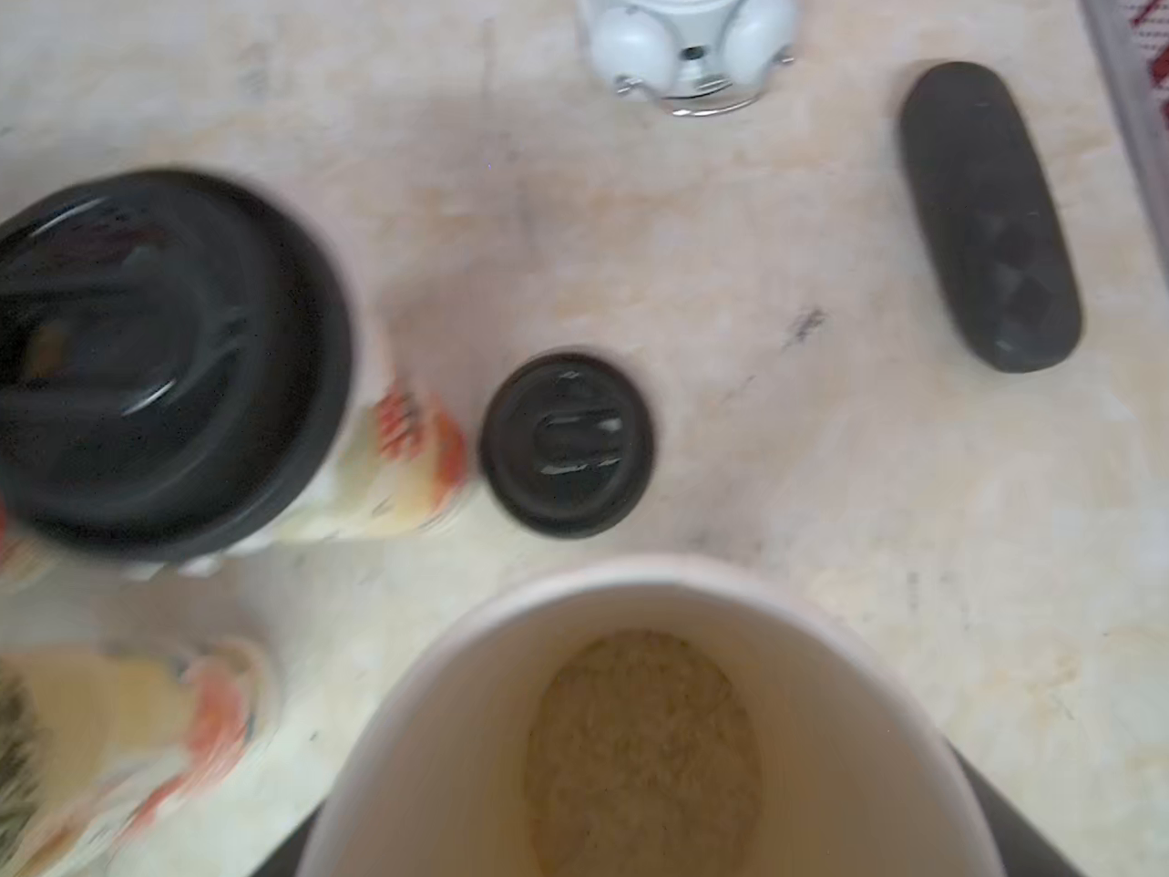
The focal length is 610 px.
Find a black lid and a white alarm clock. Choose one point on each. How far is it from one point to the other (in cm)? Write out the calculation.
Black lid: pixel (568, 440), depth: about 30.4 cm
White alarm clock: pixel (689, 15), depth: about 31.5 cm
Gap in the image plane: about 21.2 cm
Depth gap = 31.5 - 30.4 = 1.1 cm
Total distance = sqrt(gap in the image plane^2 + depth gap^2) = sqrt(21.2^2 + 1.1^2) = 21.2 cm
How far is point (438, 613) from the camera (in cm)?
30.4
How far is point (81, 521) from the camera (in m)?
0.134
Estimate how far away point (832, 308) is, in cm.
33.5
